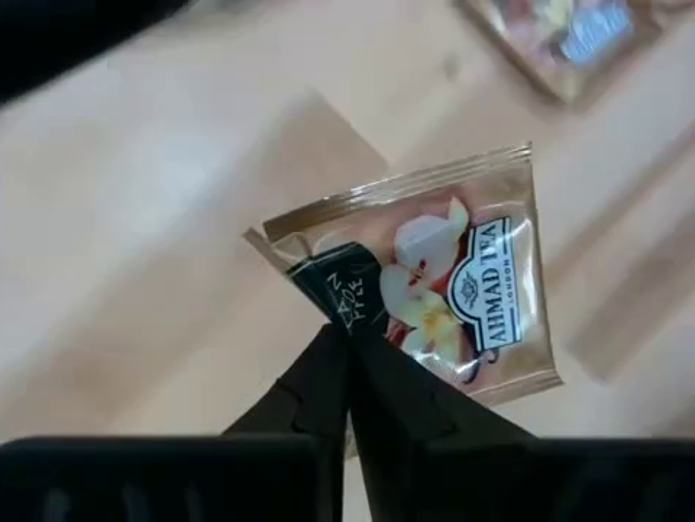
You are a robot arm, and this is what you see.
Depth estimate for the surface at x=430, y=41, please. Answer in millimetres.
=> 195 millimetres
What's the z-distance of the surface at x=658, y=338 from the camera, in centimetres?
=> 20.1 centimetres
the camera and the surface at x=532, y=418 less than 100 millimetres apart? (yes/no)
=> no
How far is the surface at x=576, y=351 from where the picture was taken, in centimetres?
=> 19.8 centimetres
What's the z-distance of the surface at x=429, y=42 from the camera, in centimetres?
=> 19.5 centimetres
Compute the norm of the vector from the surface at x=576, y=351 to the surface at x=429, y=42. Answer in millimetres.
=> 139 millimetres
